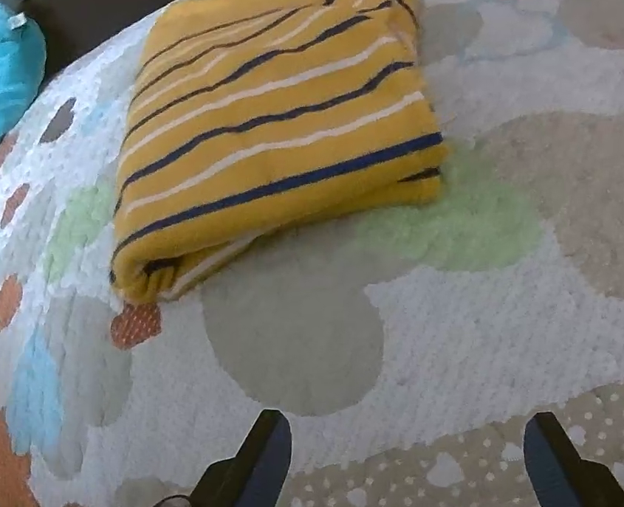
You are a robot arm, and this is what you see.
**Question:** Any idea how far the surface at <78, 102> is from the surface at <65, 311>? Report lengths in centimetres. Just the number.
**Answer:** 34.0

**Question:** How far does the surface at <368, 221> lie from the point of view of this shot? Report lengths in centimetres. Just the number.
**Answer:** 23.2

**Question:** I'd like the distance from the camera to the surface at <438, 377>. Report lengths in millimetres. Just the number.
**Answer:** 179

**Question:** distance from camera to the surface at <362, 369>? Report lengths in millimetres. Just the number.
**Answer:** 193

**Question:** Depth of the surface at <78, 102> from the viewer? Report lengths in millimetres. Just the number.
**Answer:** 509

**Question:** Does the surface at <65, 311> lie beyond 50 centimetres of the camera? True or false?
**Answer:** false

